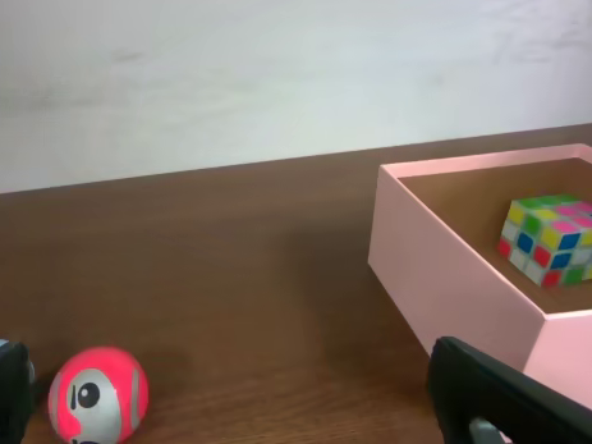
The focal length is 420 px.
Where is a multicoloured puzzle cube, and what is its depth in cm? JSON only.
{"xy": [559, 233], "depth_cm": 31.8}
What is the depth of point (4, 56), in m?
0.52
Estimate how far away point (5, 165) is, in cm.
58.7
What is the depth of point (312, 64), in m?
0.59
